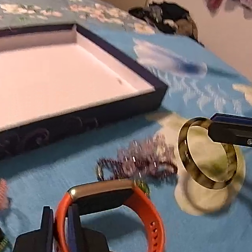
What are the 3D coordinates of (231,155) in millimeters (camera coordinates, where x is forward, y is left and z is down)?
(208, -98, 24)

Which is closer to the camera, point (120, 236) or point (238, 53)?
point (120, 236)

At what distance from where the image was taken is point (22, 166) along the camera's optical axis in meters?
0.17

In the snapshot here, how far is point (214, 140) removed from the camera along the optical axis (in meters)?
0.20

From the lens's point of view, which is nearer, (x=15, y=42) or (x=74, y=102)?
(x=74, y=102)

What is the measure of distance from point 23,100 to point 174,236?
18.2 centimetres

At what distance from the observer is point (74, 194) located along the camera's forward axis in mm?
121

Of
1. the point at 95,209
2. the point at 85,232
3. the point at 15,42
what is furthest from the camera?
the point at 15,42

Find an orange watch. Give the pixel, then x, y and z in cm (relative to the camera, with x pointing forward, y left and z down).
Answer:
(150, 223), at (14.0, -1.7, 5.8)

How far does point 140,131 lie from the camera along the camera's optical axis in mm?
245

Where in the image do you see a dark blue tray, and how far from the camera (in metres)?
(12,142), 0.163 metres

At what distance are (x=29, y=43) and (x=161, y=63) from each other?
0.702 ft

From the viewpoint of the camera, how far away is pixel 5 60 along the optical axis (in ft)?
0.88

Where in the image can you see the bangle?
(206, 155)

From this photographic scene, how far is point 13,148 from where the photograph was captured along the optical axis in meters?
0.17

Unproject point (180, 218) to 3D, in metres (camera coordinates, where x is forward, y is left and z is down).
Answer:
(0.182, -0.047, 0.071)

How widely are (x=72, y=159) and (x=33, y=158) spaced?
3.1cm

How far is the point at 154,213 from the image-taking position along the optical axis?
0.14 metres

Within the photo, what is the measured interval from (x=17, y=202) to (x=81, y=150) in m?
0.07

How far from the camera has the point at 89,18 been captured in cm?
78.3
